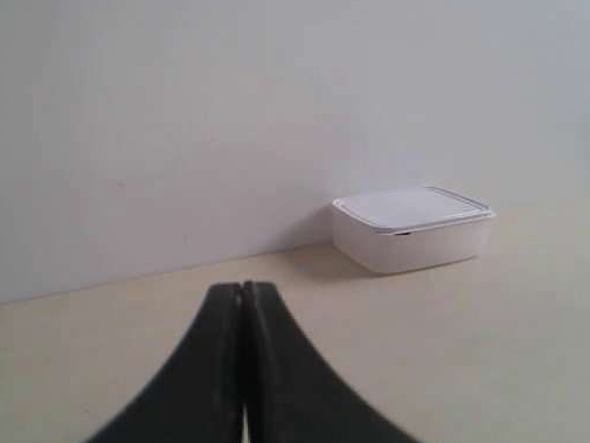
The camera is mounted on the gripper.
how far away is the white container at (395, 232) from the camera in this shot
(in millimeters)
679 mm
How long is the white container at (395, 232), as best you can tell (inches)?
7.6 in
